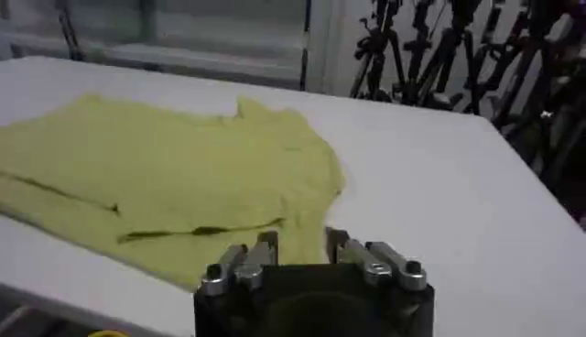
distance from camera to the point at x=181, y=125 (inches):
19.8
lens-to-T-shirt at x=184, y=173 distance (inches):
15.2
